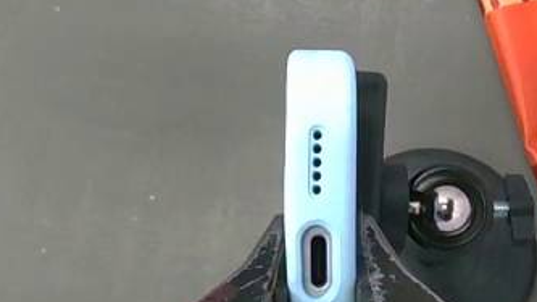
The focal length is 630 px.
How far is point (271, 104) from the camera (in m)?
0.38
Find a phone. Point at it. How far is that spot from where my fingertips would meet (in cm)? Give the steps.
Where the fingertips would meet: at (327, 231), depth ≈ 14.9 cm
Phone: at (320, 171), depth ≈ 10.2 cm
Ahead = object depth − fingertip depth = 10.2 − 14.9 = -4.7 cm
Right of the fingertips ≈ 0.0 cm
Down from the fingertips ≈ -1.6 cm
Straight-line distance = √(ahead² + right² + down²) = √((-4.7)² + 0.0² + (-1.6)²) = 5.0 cm
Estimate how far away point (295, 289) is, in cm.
10.2
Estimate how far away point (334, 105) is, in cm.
10.4
